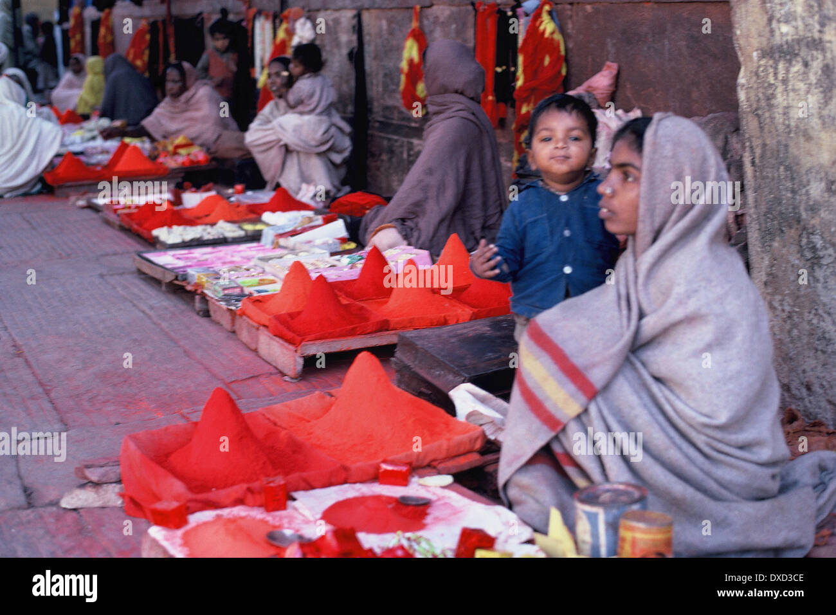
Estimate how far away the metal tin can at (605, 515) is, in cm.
235.0
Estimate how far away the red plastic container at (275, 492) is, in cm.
287.5
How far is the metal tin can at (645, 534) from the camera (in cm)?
221.5
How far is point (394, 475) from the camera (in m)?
3.08
